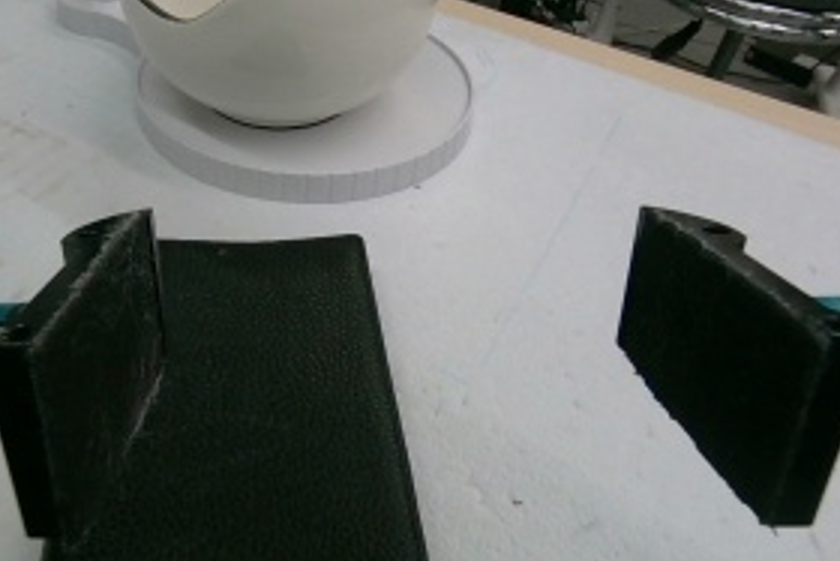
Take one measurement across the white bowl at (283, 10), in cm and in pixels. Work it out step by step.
Actual span: about 11.6 cm
Opposite edges: (130, 25), (427, 25)
Span in the image = 427 - 130 = 297 px
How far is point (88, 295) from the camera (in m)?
0.085
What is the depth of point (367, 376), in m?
0.199
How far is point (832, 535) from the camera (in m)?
0.190
